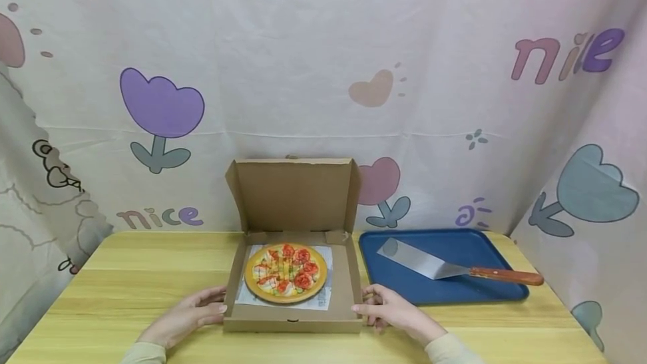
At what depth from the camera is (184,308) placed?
19.26 inches

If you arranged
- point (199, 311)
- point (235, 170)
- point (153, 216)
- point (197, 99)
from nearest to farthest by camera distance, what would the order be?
point (199, 311), point (197, 99), point (235, 170), point (153, 216)

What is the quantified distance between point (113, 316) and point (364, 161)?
1.923ft

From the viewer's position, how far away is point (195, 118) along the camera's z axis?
0.56 metres

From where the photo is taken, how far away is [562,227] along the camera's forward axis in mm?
628

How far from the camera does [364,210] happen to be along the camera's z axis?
74.0cm

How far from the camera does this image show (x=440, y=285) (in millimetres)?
646

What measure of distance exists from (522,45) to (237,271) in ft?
2.18

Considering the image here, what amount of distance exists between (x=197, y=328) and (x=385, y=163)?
508mm

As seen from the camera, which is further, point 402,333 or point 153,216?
point 153,216

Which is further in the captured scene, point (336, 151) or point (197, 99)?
point (336, 151)

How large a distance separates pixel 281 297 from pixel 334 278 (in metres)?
0.12

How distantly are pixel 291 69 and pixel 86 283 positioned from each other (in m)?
0.62

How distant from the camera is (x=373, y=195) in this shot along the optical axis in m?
0.71

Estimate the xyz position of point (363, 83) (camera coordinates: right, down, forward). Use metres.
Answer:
(0.068, -0.187, 0.553)

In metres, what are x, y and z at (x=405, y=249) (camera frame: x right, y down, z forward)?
(0.214, 0.198, 0.819)

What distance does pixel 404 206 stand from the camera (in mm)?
748

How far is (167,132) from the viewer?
57.0cm

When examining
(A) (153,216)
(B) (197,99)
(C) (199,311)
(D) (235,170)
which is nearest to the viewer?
(C) (199,311)

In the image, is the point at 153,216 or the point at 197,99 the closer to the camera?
the point at 197,99

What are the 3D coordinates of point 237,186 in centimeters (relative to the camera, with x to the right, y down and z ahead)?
(-18.1, 1.0, 63.9)

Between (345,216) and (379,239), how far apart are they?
0.358ft

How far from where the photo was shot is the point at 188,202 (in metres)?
0.69
